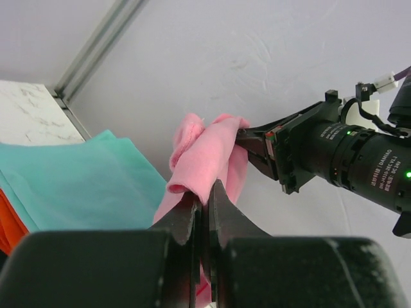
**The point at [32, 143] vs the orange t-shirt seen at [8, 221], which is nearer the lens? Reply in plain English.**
Between the orange t-shirt seen at [8, 221] and the point at [32, 143], the nearer to the camera turns out to be the orange t-shirt seen at [8, 221].

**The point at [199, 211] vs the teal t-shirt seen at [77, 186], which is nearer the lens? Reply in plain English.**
Between the teal t-shirt seen at [77, 186] and the point at [199, 211], the nearer to the camera turns out to be the point at [199, 211].

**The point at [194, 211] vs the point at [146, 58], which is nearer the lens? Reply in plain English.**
Between the point at [146, 58] and the point at [194, 211], the nearer to the camera turns out to be the point at [194, 211].

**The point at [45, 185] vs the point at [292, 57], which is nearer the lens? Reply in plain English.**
Between the point at [292, 57] and the point at [45, 185], the nearer to the camera turns out to be the point at [45, 185].

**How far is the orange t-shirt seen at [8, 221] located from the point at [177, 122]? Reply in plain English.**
The segment joining the orange t-shirt seen at [8, 221] and the point at [177, 122] has a length of 291 mm.

